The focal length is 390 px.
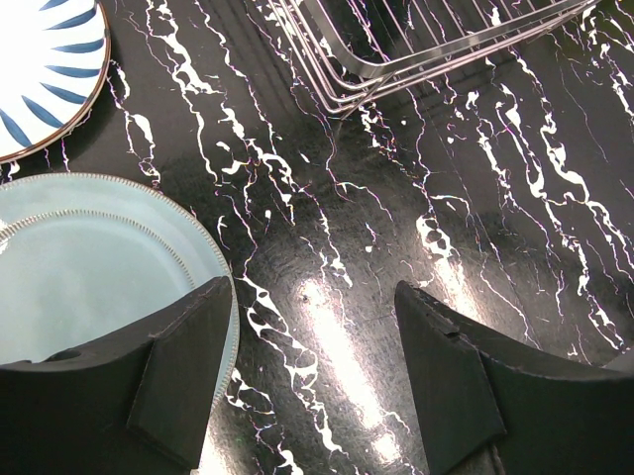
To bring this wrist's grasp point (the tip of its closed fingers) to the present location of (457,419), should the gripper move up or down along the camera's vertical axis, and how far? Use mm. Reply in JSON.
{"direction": "down", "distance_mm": 21}

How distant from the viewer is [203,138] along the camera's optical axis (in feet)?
1.045

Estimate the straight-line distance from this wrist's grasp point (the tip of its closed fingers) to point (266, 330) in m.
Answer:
0.167

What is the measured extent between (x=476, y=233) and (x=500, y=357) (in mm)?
303

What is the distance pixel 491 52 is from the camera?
0.395m

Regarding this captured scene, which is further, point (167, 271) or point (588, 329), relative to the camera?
point (588, 329)

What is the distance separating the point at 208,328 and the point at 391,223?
24.5 cm

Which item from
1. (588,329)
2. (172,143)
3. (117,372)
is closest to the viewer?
(117,372)

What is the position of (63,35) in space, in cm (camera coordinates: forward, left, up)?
(29.9, 19.9, 16.1)

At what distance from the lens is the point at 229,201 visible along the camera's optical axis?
314 mm

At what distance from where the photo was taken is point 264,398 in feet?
0.968

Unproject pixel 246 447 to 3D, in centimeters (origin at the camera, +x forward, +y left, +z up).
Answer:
(28.6, 5.4, -15.5)

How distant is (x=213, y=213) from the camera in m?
0.310

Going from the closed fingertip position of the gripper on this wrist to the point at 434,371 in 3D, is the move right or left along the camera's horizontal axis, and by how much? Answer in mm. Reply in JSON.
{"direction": "right", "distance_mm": 33}

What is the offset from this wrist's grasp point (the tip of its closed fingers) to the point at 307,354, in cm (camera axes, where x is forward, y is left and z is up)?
(15.8, 0.7, -7.1)

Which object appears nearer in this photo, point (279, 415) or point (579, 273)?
point (279, 415)

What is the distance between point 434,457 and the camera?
4.11 inches

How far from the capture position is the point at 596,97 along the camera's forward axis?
415 mm

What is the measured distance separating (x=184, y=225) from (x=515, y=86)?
354 millimetres

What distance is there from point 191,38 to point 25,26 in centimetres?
12.3

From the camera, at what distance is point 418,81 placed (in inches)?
14.58

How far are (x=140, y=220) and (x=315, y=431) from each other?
0.691 ft

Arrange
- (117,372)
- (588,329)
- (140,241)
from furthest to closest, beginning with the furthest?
(588,329)
(140,241)
(117,372)

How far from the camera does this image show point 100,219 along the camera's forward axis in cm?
28.6

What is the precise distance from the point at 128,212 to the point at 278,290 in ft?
0.421

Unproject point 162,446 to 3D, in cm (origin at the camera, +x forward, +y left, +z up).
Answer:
(8.6, 3.5, -4.6)

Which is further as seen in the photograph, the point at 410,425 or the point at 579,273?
the point at 579,273
